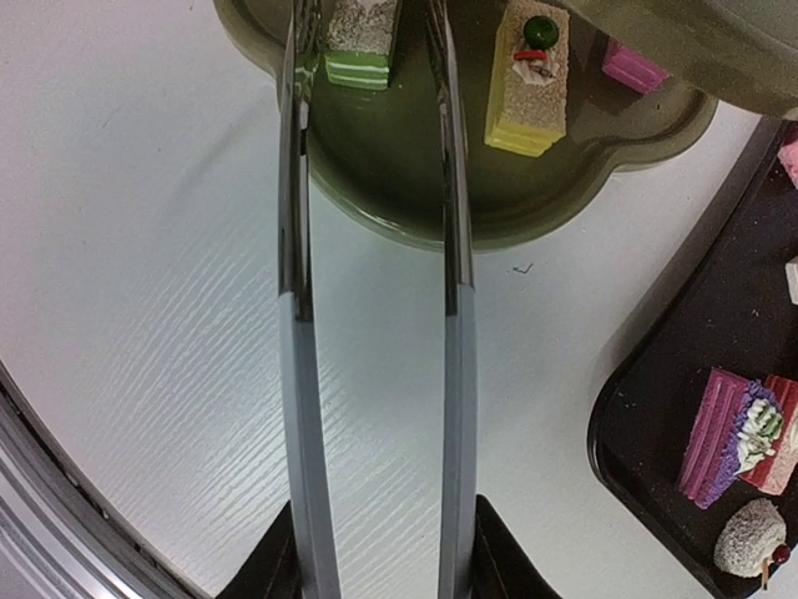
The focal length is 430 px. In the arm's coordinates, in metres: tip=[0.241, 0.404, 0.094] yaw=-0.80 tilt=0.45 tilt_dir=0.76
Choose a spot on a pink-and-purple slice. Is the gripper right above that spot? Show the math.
Pink-and-purple slice: pixel (722, 431)
Going straight down, the gripper lands at: (385, 412)
Gap right in the picture ≈ 0.174 m
Gap up in the picture ≈ -0.019 m
Picture right, in the arm's axes = (cos(yaw), sin(yaw)) = (cos(-0.80), sin(-0.80)) = (0.697, -0.717)
Picture up, in the arm's axes = (-sin(yaw), cos(yaw)) = (0.717, 0.697)
Move = gap right × picture right + gap up × picture up = 0.174 × (0.697, -0.717) + (-0.019) × (0.717, 0.697) = (0.108, -0.138) m
Target = tip + move = (0.241, 0.404) + (0.108, -0.138) = (0.349, 0.266) m
Distance to move = √(0.108² + (-0.138)²) = 0.175 m
Lined up (within 0.02 m)? 0.175 ≥ 0.02, so no
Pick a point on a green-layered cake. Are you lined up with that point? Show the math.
Green-layered cake: pixel (362, 38)
Going straight down, the gripper lands at: (385, 412)
Gap right in the picture ≈ -0.008 m
Gap up in the picture ≈ 0.154 m
Picture right, in the arm's axes = (cos(yaw), sin(yaw)) = (cos(-0.80), sin(-0.80)) = (0.697, -0.717)
Picture up, in the arm's axes = (-sin(yaw), cos(yaw)) = (0.717, 0.697)
Move = gap right × picture right + gap up × picture up = -0.008 × (0.697, -0.717) + 0.154 × (0.717, 0.697) = (0.105, 0.113) m
Target = tip + move = (0.241, 0.404) + (0.105, 0.113) = (0.346, 0.517) m
Distance to move = √(0.105² + 0.113²) = 0.154 m
Lined up (within 0.02 m)? 0.154 ≥ 0.02, so no
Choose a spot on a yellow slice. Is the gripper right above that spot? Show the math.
Yellow slice: pixel (523, 80)
Going straight down, the gripper lands at: (385, 412)
Gap right in the picture ≈ 0.055 m
Gap up in the picture ≈ 0.137 m
Picture right, in the arm's axes = (cos(yaw), sin(yaw)) = (cos(-0.80), sin(-0.80)) = (0.697, -0.717)
Picture up, in the arm's axes = (-sin(yaw), cos(yaw)) = (0.717, 0.697)
Move = gap right × picture right + gap up × picture up = 0.055 × (0.697, -0.717) + 0.137 × (0.717, 0.697) = (0.137, 0.056) m
Target = tip + move = (0.241, 0.404) + (0.137, 0.056) = (0.378, 0.460) m
Distance to move = √(0.137² + 0.056²) = 0.148 m
Lined up (within 0.02 m)? 0.148 ≥ 0.02, so no
